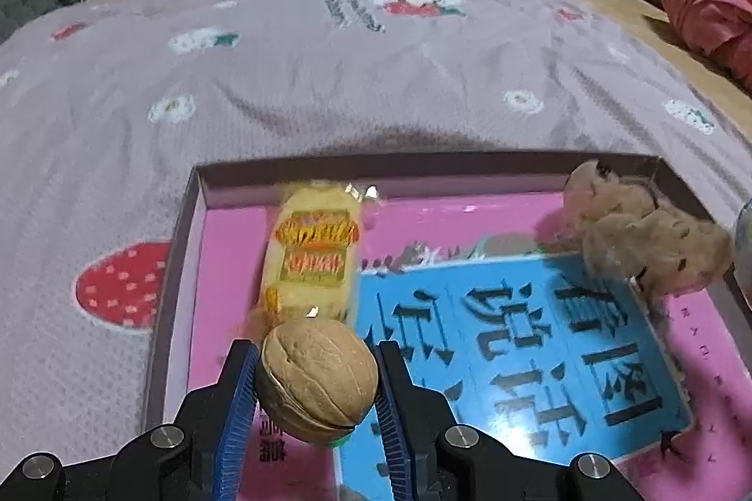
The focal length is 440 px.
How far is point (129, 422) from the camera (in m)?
0.154
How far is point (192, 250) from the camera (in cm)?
20.2
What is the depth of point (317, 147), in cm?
26.7
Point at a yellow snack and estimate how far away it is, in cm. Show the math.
Location: (312, 248)
Endpoints: (266, 253), (358, 255)
Apparent size = √((358 - 266)² + (255 - 253)²) = 92 px
True size ≈ 3.9 cm
Distance from the camera = focal length × true size / apparent size = 440 × 3.9 / 92 = 18.7 cm
